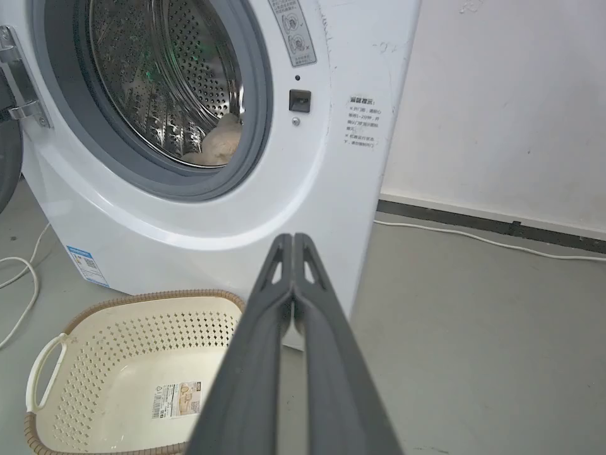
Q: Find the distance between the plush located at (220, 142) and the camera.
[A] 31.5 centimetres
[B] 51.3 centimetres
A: [B]
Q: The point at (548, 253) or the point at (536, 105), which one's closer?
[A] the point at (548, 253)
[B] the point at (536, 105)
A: [B]
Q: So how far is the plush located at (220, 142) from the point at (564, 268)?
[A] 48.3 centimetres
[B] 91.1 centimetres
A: [B]
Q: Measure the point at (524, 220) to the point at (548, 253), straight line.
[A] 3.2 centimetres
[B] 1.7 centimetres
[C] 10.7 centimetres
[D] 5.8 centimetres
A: [C]
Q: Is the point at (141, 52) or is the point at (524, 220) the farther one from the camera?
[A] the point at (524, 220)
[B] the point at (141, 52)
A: [A]
